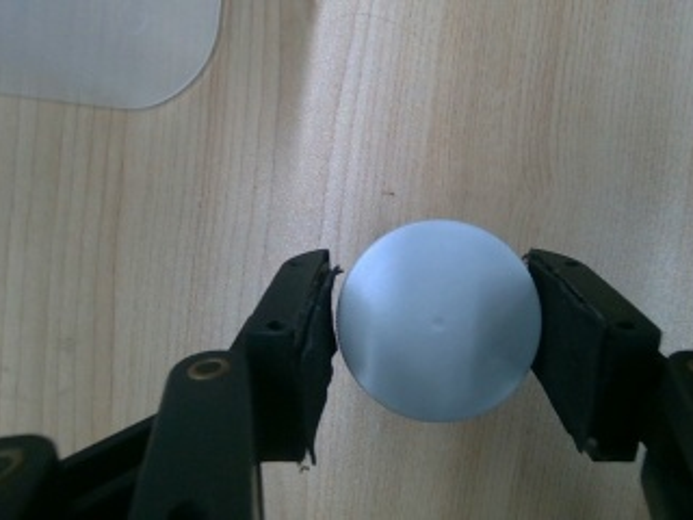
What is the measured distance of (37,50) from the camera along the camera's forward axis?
15.6 cm

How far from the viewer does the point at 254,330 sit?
7.4 centimetres

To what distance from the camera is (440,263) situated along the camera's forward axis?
0.087 meters

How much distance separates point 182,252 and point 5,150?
6.7cm

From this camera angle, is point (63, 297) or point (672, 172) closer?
point (672, 172)

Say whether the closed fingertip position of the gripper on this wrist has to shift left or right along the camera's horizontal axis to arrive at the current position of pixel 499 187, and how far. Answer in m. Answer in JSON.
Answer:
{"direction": "right", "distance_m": 0.029}

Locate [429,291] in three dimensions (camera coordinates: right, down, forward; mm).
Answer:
(16, 6, 86)

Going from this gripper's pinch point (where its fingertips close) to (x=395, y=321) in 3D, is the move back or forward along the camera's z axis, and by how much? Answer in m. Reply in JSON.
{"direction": "back", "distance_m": 0.026}

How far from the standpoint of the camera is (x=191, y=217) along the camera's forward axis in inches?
6.02

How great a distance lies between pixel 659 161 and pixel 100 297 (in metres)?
0.180

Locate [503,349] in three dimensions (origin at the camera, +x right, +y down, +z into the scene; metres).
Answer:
(0.029, 0.017, 0.085)

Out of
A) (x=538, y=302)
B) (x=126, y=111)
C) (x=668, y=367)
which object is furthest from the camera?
(x=126, y=111)

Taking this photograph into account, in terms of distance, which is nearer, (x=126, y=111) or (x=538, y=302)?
(x=538, y=302)

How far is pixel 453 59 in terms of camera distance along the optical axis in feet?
0.456

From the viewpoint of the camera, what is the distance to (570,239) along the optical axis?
13.8cm

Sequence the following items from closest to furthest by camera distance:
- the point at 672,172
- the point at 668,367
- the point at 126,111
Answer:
1. the point at 668,367
2. the point at 672,172
3. the point at 126,111

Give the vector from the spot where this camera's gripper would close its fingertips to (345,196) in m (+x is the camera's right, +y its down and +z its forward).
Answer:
(-0.018, -0.027, 0.034)

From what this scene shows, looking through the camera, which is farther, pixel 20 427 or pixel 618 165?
pixel 20 427

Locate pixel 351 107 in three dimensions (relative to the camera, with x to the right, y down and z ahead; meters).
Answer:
(0.002, -0.047, 0.144)

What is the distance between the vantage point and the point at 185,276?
0.506 ft

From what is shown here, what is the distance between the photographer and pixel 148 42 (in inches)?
5.96

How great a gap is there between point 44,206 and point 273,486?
0.118 m

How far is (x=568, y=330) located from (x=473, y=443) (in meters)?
0.081

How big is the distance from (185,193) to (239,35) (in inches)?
2.04

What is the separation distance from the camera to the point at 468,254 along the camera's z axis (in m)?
0.087

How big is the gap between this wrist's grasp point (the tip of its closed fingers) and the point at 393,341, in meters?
0.028

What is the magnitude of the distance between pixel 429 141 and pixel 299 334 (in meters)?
0.088
